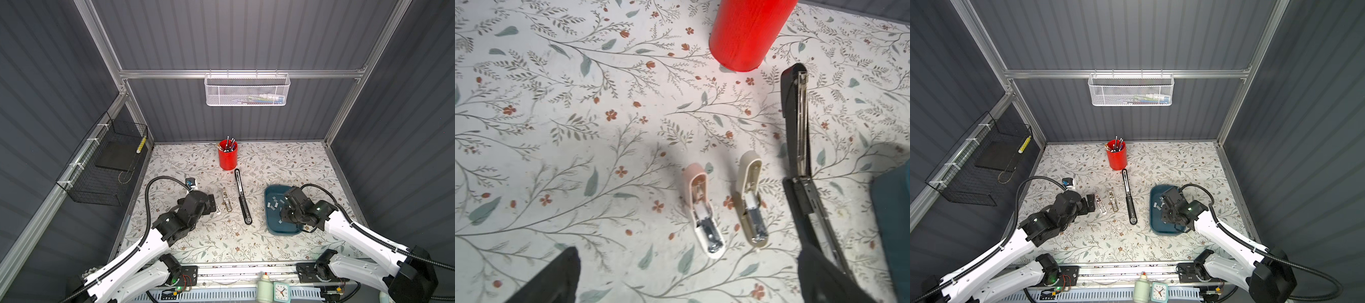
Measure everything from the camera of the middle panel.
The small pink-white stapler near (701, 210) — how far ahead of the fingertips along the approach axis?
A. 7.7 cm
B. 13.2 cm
B
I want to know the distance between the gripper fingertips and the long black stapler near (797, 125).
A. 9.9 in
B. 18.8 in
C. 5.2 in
A
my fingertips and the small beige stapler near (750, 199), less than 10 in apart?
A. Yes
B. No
A
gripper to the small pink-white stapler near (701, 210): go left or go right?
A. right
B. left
A
